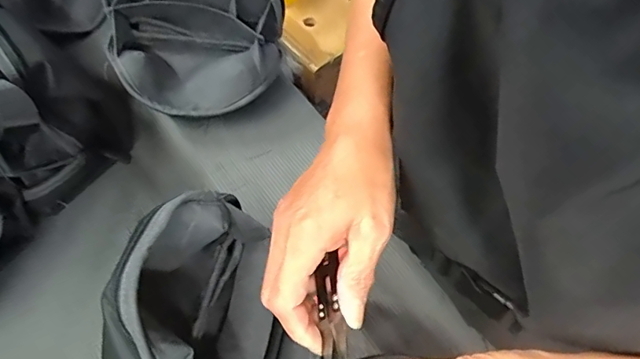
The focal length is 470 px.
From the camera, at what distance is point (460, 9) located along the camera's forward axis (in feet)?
0.65

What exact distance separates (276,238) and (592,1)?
0.18 m

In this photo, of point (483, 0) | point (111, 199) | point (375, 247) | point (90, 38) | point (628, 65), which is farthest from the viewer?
point (90, 38)

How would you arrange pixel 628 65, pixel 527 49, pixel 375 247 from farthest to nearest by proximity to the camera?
pixel 375 247 → pixel 527 49 → pixel 628 65

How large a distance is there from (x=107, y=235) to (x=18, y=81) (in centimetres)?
15.1

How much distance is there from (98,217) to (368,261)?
0.980 feet

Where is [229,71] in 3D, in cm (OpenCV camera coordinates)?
(-8.5, -10.3, 45.0)

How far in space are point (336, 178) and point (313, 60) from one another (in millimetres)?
630

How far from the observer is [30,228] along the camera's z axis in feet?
1.33

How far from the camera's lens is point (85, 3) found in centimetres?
56.0

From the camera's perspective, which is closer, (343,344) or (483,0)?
(483,0)

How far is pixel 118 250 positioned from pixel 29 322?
8.8 centimetres

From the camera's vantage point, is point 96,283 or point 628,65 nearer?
point 628,65

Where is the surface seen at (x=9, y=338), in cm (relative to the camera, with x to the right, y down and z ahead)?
(-24.7, 12.7, 36.9)

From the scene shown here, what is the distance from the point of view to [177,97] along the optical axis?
18.35 inches

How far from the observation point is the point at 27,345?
371mm

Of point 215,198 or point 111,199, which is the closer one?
point 215,198

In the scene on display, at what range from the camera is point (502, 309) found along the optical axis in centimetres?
32.2

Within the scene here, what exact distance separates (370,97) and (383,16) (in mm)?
49

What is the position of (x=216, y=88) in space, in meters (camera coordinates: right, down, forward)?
(-0.099, -0.087, 0.452)

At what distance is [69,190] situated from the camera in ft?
1.39

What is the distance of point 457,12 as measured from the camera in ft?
0.65

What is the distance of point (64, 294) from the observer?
0.39 m
